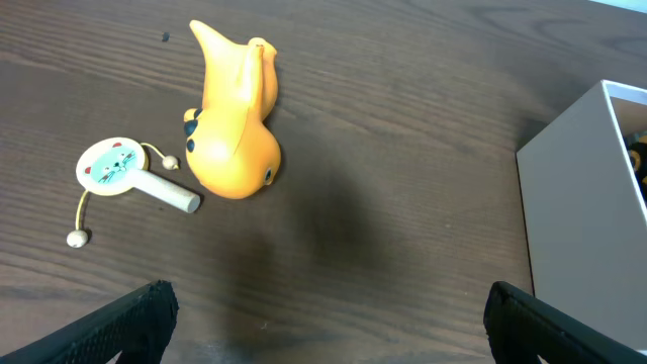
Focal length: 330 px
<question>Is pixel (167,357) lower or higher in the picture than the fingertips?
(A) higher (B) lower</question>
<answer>B</answer>
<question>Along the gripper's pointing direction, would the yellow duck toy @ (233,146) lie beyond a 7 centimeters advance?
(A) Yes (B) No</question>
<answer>A</answer>
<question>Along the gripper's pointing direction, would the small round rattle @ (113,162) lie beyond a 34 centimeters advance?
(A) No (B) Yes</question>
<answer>A</answer>
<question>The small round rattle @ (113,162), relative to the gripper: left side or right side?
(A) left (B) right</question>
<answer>A</answer>
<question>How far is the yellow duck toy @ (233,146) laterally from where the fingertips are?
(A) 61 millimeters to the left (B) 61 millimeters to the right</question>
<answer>A</answer>
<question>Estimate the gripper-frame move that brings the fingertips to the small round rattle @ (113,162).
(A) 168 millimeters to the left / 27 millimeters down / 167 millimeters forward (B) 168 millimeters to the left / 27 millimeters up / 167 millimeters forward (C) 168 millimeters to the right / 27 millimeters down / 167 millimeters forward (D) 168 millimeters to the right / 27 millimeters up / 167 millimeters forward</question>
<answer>A</answer>
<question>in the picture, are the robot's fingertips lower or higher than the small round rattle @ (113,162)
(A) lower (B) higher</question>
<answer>A</answer>
